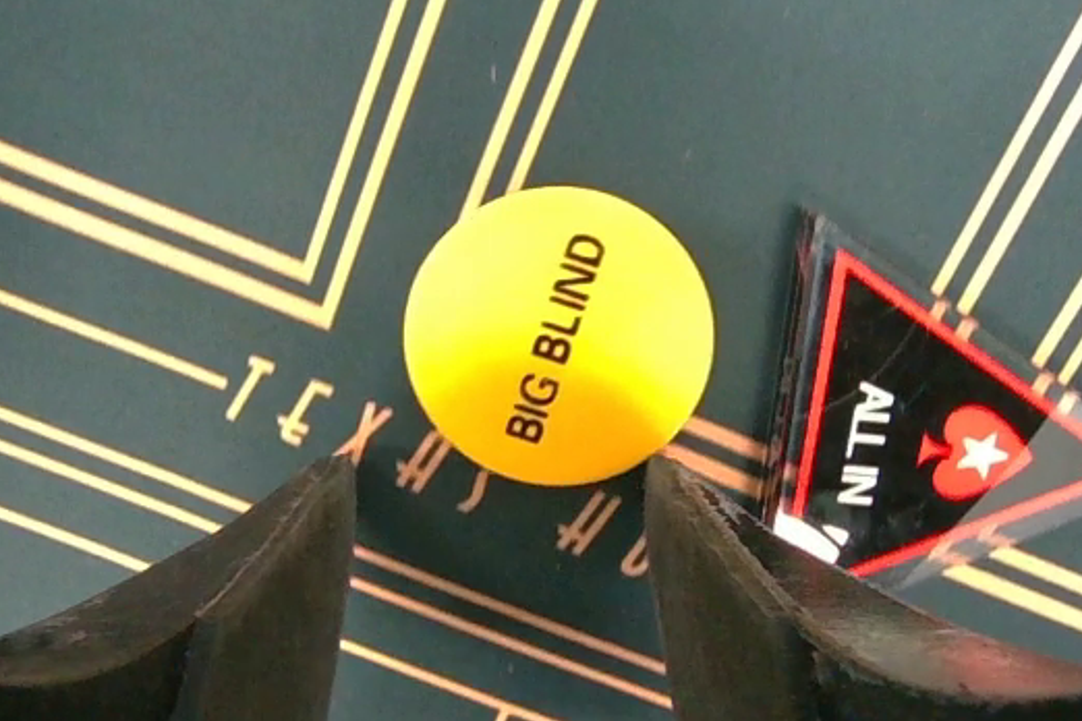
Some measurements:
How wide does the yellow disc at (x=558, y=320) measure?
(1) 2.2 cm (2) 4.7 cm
2
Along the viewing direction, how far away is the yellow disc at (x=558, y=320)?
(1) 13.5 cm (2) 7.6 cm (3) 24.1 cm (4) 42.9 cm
1
